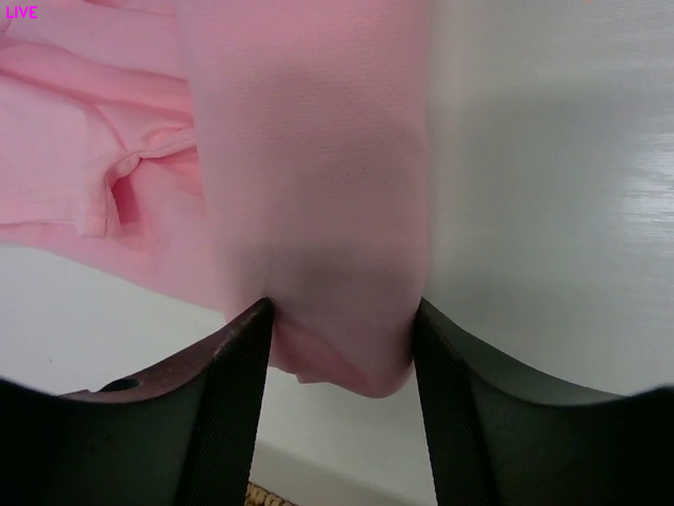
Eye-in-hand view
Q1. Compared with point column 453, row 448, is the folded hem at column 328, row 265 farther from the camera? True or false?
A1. True.

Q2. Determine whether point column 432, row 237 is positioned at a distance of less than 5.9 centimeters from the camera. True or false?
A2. False.

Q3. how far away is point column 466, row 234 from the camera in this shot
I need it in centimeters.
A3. 13.1 centimeters.

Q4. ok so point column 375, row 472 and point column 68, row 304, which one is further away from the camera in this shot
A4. Point column 68, row 304.

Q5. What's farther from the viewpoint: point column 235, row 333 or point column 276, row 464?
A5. Point column 276, row 464.

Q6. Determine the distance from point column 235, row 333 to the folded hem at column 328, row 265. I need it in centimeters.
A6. 3.7 centimeters.

